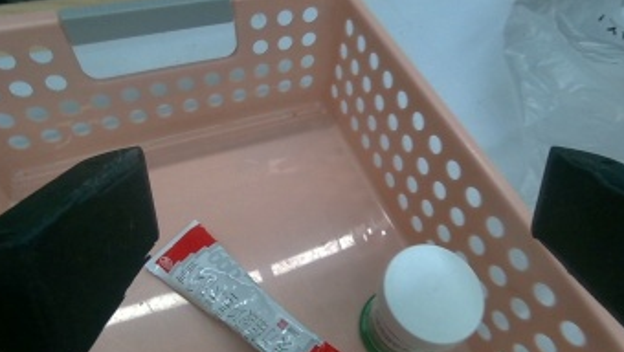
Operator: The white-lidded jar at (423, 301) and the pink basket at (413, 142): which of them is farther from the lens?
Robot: The pink basket.
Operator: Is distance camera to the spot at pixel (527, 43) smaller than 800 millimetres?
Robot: Yes.
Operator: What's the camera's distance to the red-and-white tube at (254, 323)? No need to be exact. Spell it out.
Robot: One hundred seventy-seven millimetres.
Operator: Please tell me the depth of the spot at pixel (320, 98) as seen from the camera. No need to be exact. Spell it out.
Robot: Two hundred seventy-five millimetres.
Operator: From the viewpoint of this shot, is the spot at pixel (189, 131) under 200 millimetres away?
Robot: No.
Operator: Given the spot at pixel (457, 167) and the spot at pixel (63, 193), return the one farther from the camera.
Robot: The spot at pixel (457, 167).
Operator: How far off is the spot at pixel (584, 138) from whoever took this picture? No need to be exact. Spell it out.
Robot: Two hundred eighty-four millimetres.
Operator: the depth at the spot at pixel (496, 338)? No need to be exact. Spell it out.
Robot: One hundred seventy millimetres.
